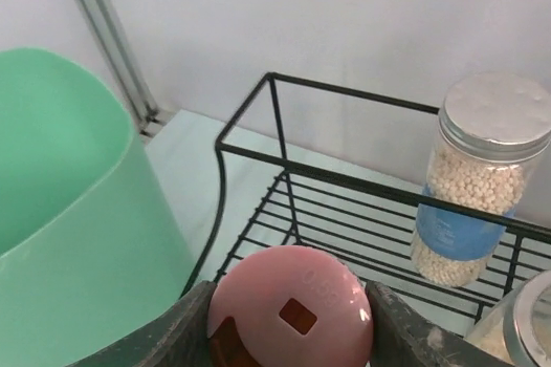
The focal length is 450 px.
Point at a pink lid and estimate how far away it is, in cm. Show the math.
Position in the image: (291, 325)
Endpoints: (208, 329), (372, 329)
Size in pixels = 372 − 208 = 164 px
Physical size ≈ 4.5 cm
Depth = focal length × physical size / size in pixels = 450 × 4.5 / 164 = 12.3 cm
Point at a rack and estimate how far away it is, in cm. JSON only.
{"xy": [337, 213], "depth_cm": 55.6}
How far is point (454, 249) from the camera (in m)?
0.297
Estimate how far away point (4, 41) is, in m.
0.519
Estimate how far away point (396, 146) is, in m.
0.550
